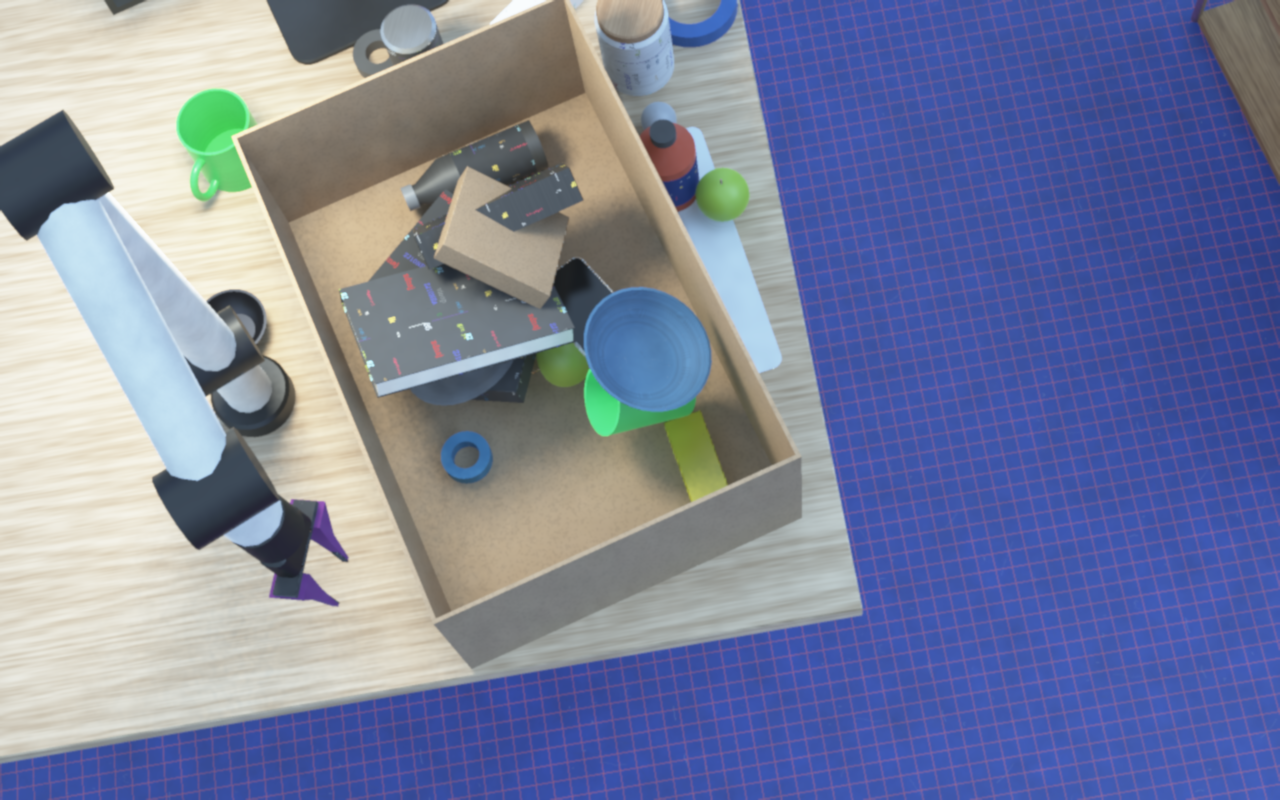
Could you estimate how far the box located at (499, 246) is from the camera? 2.00 m.
What is the distance between the camera and the spot at (492, 154)? 2.16 m.
Tell me the distance from the viewpoint to the mug located at (213, 134). 2.26 m.
